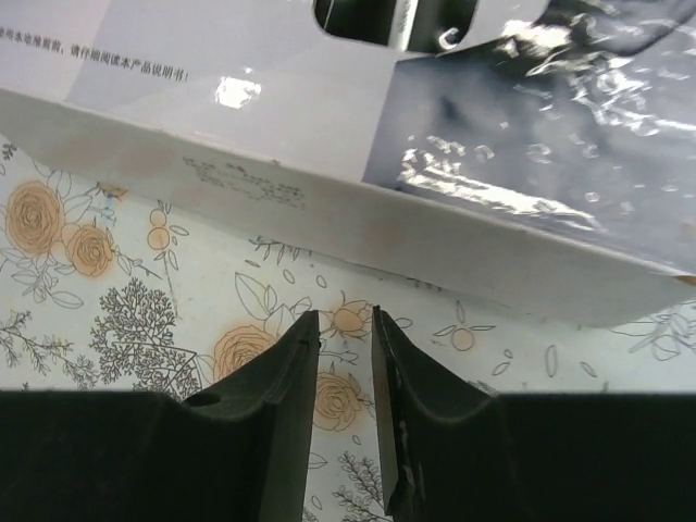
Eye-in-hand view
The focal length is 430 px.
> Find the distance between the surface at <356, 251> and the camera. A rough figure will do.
0.17 m
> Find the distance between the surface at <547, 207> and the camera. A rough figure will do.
0.11 m
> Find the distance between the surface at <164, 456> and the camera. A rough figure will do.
0.03 m
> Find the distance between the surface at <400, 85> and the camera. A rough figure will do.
0.12 m
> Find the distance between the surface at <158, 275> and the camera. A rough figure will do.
0.21 m
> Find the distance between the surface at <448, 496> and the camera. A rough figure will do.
0.05 m
